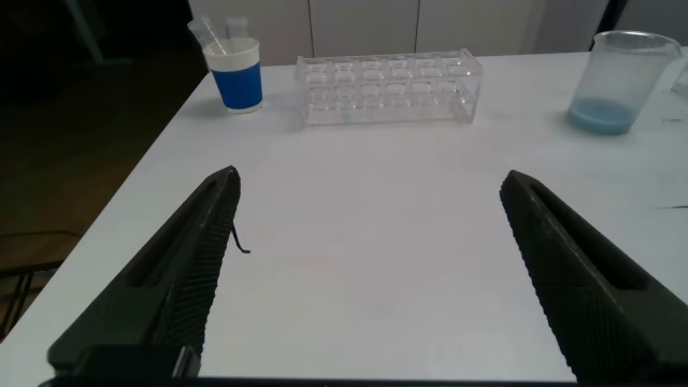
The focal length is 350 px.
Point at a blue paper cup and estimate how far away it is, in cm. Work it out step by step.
Pixel: (234, 66)
Edges: (230, 39), (235, 112)
Size in pixels = √((235 - 230)² + (112 - 39)²) = 73 px
Physical size ≈ 10.4 cm
Distance = focal length × physical size / size in pixels = 350 × 10.4 / 73 = 49.9 cm
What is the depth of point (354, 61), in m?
0.483
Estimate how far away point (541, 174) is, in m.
0.384
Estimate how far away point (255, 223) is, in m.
0.347
